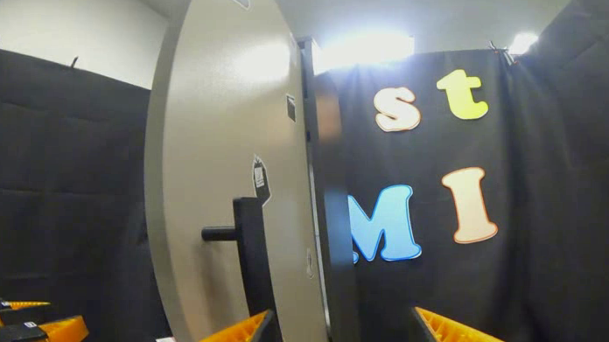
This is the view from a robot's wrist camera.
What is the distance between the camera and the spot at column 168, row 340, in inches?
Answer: 25.0 in
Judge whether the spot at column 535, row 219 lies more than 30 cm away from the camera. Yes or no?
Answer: yes
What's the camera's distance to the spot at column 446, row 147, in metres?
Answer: 0.952 m
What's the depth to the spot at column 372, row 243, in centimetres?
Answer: 92.7 cm
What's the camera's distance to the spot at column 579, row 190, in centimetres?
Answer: 50.9 cm
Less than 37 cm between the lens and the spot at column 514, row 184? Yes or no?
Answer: no
